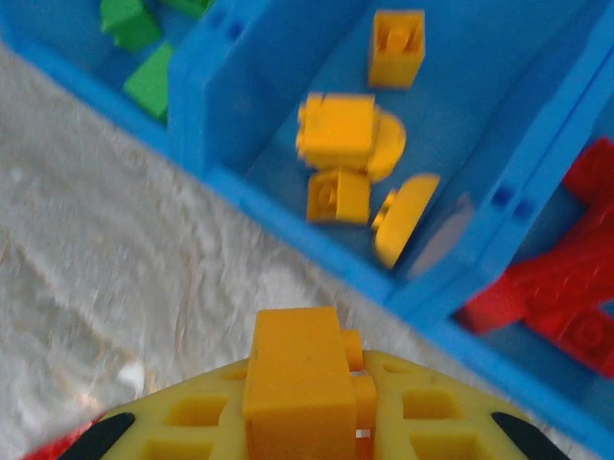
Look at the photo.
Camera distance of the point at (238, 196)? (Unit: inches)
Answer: About 8.7 in.
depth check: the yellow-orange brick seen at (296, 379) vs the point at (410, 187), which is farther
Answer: The point at (410, 187).
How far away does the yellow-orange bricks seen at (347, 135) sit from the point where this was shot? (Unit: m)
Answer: About 0.210 m.
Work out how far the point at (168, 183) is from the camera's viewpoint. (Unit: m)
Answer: About 0.282 m.
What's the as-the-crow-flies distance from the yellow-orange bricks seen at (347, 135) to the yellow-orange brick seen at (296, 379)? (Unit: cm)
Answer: About 16.4 cm.
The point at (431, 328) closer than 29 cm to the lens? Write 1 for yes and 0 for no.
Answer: 1
